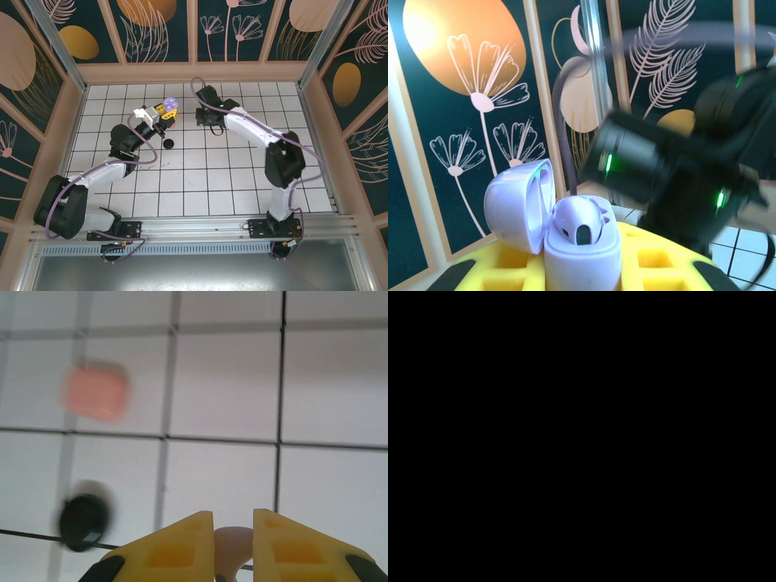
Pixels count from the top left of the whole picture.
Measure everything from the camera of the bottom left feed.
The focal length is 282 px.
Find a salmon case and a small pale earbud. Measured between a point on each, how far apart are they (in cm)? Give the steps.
Salmon case: at (97, 393), depth ≈ 24.8 cm
Small pale earbud: at (233, 544), depth ≈ 9.4 cm
Gap in the image plane ≈ 13.5 cm
Depth gap = 24.8 − 9.4 = 15.4 cm
Straight-line distance = √(gap in the image plane² + depth gap²) = √(13.5² + 15.4²) = 20.5 cm
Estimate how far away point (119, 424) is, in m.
0.261
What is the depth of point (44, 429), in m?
0.277
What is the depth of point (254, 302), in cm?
24.8
